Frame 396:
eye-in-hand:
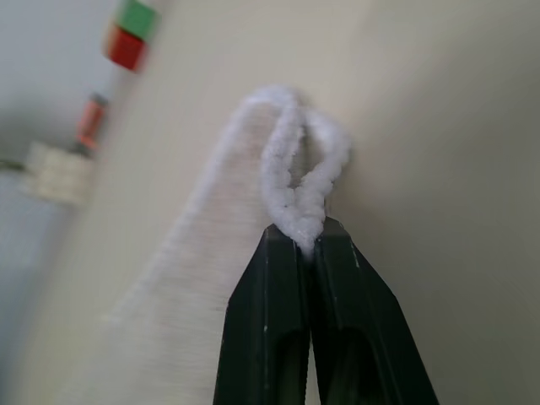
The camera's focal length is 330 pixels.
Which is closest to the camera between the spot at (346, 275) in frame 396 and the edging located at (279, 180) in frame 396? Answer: the spot at (346, 275) in frame 396
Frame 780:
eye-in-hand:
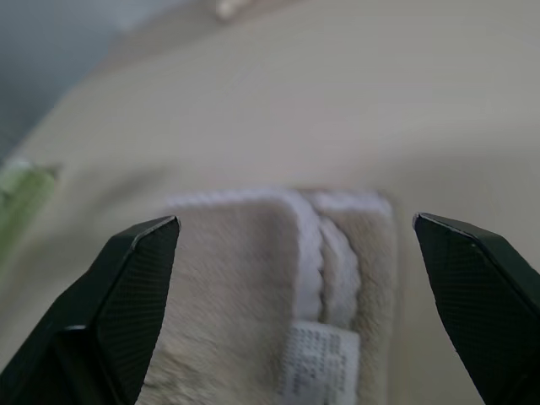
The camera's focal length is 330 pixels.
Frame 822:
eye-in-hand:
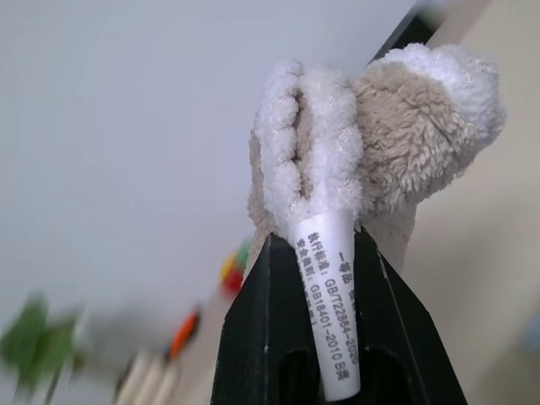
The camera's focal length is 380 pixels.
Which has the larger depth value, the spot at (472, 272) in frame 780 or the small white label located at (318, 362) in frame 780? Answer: the small white label located at (318, 362) in frame 780
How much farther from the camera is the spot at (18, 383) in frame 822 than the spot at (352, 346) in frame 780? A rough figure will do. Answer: 41 centimeters
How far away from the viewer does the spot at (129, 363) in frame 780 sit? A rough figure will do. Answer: 7 centimeters
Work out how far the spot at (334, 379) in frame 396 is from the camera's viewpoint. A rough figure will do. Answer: 6 centimeters
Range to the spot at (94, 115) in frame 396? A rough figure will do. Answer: 57 centimeters
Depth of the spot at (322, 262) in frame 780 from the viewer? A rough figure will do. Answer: 17 centimeters
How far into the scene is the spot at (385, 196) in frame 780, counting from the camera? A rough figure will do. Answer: 17 centimeters
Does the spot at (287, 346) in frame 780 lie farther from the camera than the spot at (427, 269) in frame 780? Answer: yes
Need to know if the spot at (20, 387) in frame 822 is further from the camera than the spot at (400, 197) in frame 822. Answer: yes
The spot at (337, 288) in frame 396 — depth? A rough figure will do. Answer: 6 centimeters
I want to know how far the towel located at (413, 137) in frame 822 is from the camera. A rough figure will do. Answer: 9 centimeters
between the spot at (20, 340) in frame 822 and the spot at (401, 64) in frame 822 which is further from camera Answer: the spot at (20, 340) in frame 822
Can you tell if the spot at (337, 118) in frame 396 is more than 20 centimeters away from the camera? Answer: no
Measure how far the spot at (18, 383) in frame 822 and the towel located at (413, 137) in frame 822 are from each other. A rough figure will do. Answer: 67 centimeters
